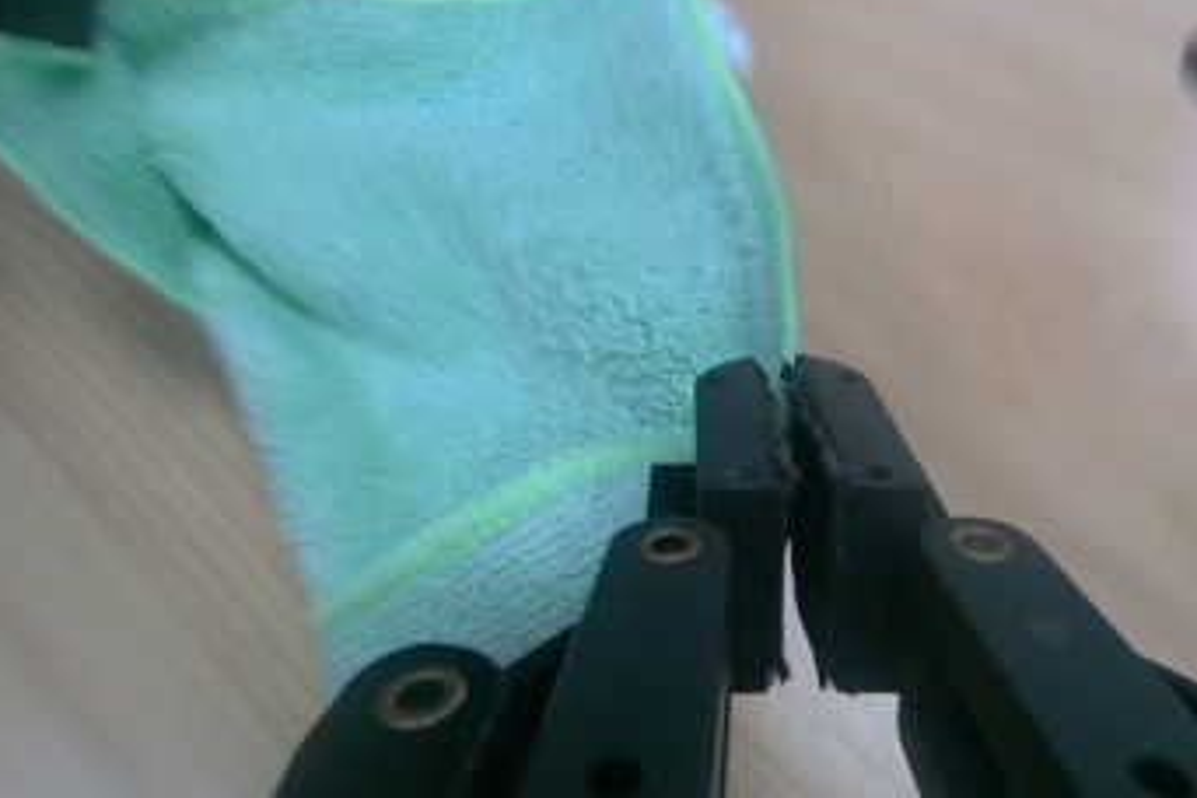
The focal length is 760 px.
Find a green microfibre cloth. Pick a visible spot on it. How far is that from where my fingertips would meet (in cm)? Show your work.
Where the fingertips would meet: at (769, 421), depth ≈ 11.2 cm
Green microfibre cloth: at (435, 180), depth ≈ 21.7 cm
Ahead = object depth − fingertip depth = 21.7 − 11.2 = 10.5 cm
Right of the fingertips ≈ -8.7 cm
Down from the fingertips ≈ -6.3 cm
Distance = √(ahead² + right² + down²) = √(10.5² + (-8.7)² + (-6.3)²) = 15.0 cm
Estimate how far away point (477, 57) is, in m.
0.231
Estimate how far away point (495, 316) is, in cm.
19.8
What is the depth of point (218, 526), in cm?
19.7
